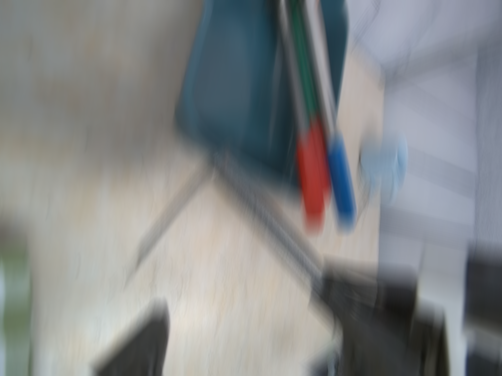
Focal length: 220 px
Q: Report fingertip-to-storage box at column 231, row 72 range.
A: 31 centimetres away.
